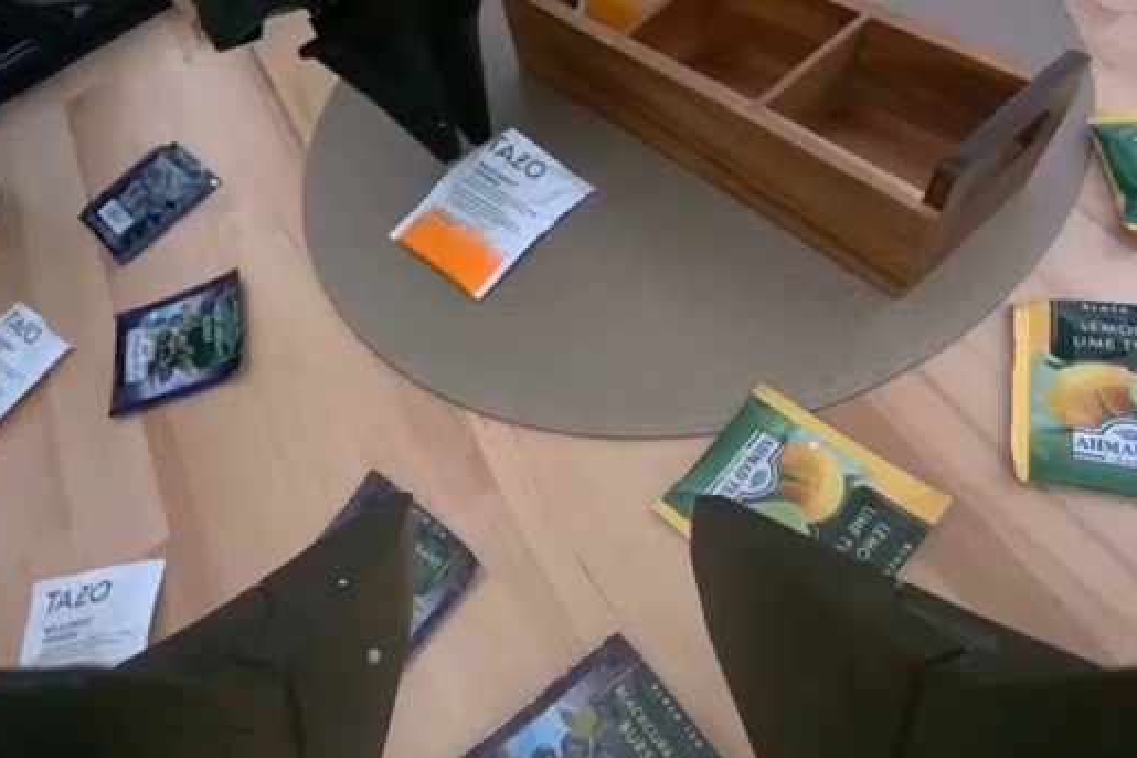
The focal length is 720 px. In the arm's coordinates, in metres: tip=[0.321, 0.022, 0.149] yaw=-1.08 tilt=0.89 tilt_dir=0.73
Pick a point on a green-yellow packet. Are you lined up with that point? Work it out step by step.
Green-yellow packet: pixel (1107, 367)
Spot straight below the gripper: (653, 674)
Error right in the picture: about 0.167 m
Error up in the picture: about 0.097 m
Picture right, in the arm's axes = (cos(yaw), sin(yaw)) = (cos(-1.08), sin(-1.08)) = (0.471, -0.882)
Picture up, in the arm's axes = (-sin(yaw), cos(yaw)) = (0.882, 0.471)
Move = error right * picture right + error up * picture up = 0.167 * (0.471, -0.882) + 0.097 * (0.882, 0.471) = (0.164, -0.102) m
New position = tip + move = (0.321, 0.022) + (0.164, -0.102) = (0.485, -0.080) m
Distance to move = sqrt(0.164^2 + (-0.102)^2) = 0.193 m
Lined up (within 0.02 m)? 0.193 >= 0.02, so no
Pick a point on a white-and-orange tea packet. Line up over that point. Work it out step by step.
White-and-orange tea packet: pixel (504, 195)
Spot straight below the gripper: (653, 674)
Error right in the picture: about -0.050 m
Error up in the picture: about 0.223 m
Picture right, in the arm's axes = (cos(yaw), sin(yaw)) = (cos(-1.08), sin(-1.08)) = (0.471, -0.882)
Picture up, in the arm's axes = (-sin(yaw), cos(yaw)) = (0.882, 0.471)
Move = error right * picture right + error up * picture up = -0.050 * (0.471, -0.882) + 0.223 * (0.882, 0.471) = (0.173, 0.149) m
New position = tip + move = (0.321, 0.022) + (0.173, 0.149) = (0.494, 0.171) m
Distance to move = sqrt(0.173^2 + 0.149^2) = 0.228 m
Lined up before the move (within 0.02 m)? 0.228 >= 0.02, so no
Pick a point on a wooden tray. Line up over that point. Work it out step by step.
Wooden tray: pixel (862, 124)
Spot straight below the gripper: (653, 674)
Error right in the picture: about 0.113 m
Error up in the picture: about 0.222 m
Picture right, in the arm's axes = (cos(yaw), sin(yaw)) = (cos(-1.08), sin(-1.08)) = (0.471, -0.882)
Picture up, in the arm's axes = (-sin(yaw), cos(yaw)) = (0.882, 0.471)
Move = error right * picture right + error up * picture up = 0.113 * (0.471, -0.882) + 0.222 * (0.882, 0.471) = (0.249, 0.005) m
New position = tip + move = (0.321, 0.022) + (0.249, 0.005) = (0.570, 0.027) m
Distance to move = sqrt(0.249^2 + 0.005^2) = 0.249 m
Lined up before the move (within 0.02 m)? 0.249 >= 0.02, so no
